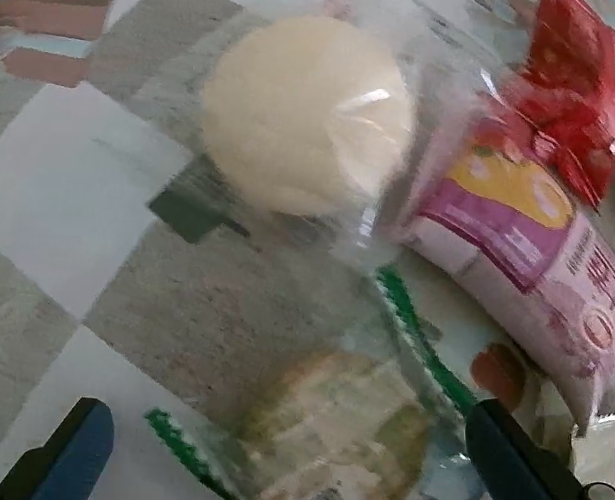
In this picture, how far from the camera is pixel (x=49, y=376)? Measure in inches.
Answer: 4.2 in
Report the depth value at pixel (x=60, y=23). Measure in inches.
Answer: 5.3 in
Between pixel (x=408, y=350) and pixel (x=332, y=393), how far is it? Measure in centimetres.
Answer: 3.6 cm
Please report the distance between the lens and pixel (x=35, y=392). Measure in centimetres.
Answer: 10.6 cm
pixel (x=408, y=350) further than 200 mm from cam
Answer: No
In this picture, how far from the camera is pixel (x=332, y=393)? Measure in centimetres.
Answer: 10.4 cm
